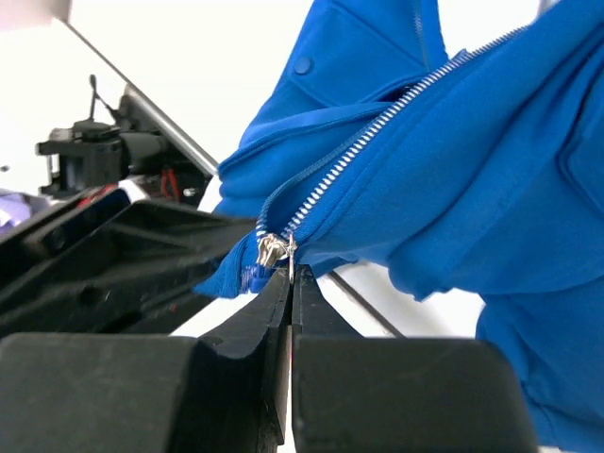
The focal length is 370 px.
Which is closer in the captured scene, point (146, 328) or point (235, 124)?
point (146, 328)

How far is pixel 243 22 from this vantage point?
0.401 metres

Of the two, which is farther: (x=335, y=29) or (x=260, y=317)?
(x=335, y=29)

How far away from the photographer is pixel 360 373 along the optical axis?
0.031m

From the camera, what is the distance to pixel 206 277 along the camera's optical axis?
154 mm

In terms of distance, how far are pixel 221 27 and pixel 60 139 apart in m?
0.212

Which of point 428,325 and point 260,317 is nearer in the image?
point 260,317

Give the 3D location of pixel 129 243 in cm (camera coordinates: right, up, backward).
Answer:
(-8.2, -0.9, -16.6)

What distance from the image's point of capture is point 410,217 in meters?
0.158

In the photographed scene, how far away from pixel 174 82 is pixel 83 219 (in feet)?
1.233

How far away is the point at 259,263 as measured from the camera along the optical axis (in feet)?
0.468

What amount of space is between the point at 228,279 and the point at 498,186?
4.90 inches

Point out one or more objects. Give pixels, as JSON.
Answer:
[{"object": "silver zipper teeth", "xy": [377, 123]}]

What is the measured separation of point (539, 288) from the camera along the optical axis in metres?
0.261

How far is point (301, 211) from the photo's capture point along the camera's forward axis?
0.461 feet

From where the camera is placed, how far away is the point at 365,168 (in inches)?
5.53

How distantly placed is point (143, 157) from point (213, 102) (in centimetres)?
11.5

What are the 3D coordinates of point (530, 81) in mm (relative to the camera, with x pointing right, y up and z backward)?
(89, 57, -147)
